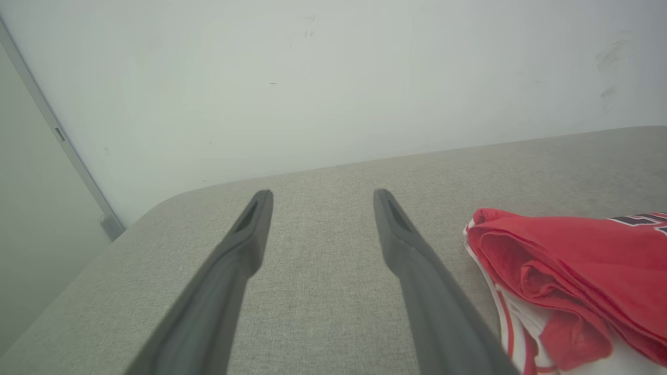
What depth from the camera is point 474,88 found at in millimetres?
633

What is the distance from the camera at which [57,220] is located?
64.9cm

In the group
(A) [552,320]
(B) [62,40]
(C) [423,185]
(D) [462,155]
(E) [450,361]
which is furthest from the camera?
(B) [62,40]

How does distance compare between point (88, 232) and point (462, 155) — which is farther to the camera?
point (88, 232)

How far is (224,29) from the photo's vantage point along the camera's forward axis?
0.580 metres

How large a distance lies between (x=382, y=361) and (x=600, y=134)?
591mm

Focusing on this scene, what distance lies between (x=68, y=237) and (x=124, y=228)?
0.188m

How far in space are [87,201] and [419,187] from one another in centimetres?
95.3

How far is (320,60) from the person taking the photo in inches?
23.83

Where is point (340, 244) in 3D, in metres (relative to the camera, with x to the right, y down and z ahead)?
(0.008, 0.076, 0.300)

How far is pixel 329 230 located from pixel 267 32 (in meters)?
0.503

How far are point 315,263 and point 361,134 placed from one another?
46.7cm

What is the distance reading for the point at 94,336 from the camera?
246 mm

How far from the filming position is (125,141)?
0.708m

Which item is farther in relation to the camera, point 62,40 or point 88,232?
point 88,232

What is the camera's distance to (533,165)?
381 mm

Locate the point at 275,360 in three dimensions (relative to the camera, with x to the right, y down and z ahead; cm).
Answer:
(-4.7, 14.6, 20.1)

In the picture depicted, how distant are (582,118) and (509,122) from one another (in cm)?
20.4

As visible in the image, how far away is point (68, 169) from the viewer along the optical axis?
698mm

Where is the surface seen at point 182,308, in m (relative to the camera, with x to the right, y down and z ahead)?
(-0.037, 0.032, 0.062)

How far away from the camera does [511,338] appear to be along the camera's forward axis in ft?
0.572

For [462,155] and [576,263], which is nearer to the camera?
[576,263]

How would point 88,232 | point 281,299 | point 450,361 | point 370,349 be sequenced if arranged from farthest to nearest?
point 88,232
point 281,299
point 370,349
point 450,361
